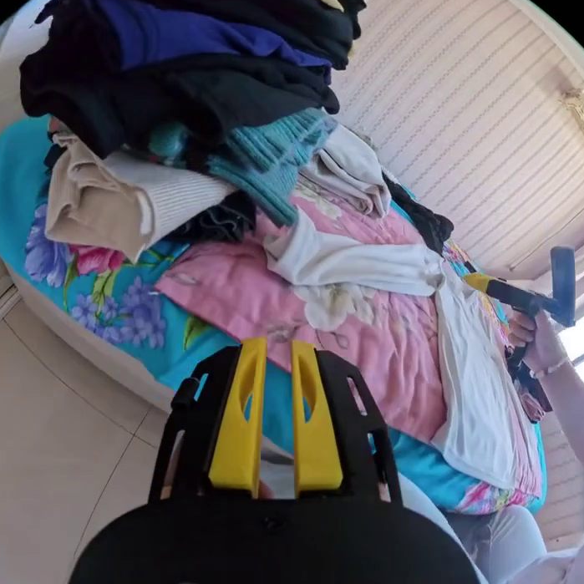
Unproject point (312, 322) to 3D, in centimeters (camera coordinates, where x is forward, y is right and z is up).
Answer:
(23.2, 2.0, -3.0)

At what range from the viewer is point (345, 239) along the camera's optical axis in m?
0.356

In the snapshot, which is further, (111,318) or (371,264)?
(371,264)

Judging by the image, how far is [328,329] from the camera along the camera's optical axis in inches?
9.38

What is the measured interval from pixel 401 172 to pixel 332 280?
6.183 feet

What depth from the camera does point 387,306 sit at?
33.0cm

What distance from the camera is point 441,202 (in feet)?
5.550

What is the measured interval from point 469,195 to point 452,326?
178.6 cm

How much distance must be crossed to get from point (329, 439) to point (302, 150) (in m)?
0.280

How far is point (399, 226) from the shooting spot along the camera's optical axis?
67.6 cm

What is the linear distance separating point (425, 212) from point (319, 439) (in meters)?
1.178

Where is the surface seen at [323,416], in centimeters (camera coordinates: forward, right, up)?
(7.3, 1.1, -4.2)

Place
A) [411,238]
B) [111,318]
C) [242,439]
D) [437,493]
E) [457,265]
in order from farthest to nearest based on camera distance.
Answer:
[457,265] → [411,238] → [437,493] → [111,318] → [242,439]

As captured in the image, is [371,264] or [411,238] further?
[411,238]

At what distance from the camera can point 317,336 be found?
0.229 meters

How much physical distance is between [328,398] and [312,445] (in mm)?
22

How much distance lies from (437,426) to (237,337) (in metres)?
0.294

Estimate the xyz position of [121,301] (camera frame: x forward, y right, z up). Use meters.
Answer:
(0.195, -0.166, -0.002)

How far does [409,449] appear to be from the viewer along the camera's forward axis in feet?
0.764

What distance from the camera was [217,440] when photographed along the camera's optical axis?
6.1cm

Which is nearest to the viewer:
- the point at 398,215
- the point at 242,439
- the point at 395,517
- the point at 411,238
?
the point at 395,517

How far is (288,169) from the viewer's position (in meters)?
0.259

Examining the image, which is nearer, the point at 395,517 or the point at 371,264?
the point at 395,517
